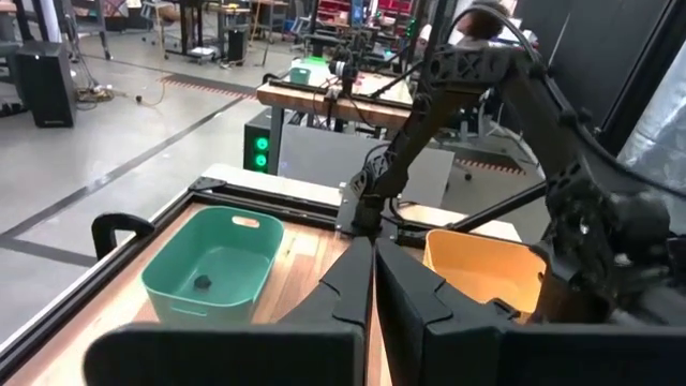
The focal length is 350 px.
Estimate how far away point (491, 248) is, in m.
0.635
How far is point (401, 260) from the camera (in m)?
0.086
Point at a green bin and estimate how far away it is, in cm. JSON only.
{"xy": [214, 263], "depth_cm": 57.3}
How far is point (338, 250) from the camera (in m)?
0.671
